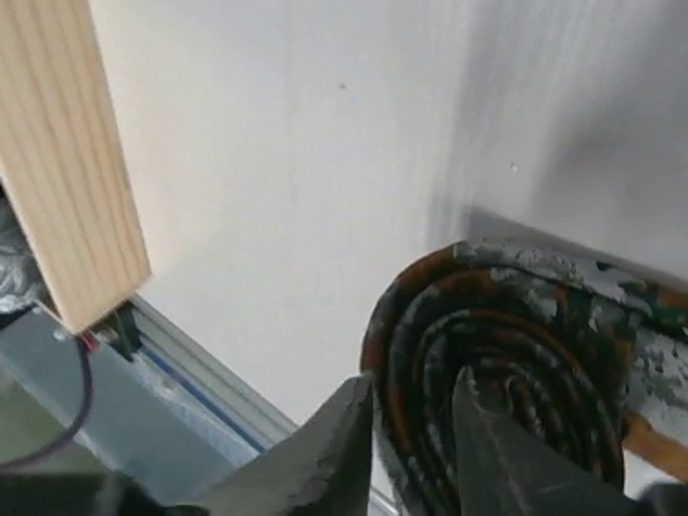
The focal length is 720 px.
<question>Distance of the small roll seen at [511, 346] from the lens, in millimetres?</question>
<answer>175 mm.</answer>
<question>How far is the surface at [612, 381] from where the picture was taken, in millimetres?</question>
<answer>164 mm.</answer>
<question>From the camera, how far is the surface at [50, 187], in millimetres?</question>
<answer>300 mm.</answer>
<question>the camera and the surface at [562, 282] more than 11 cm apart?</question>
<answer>Yes.</answer>
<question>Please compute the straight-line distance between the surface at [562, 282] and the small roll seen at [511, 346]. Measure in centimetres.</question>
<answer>2 cm.</answer>
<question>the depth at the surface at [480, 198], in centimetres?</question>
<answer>19 cm.</answer>
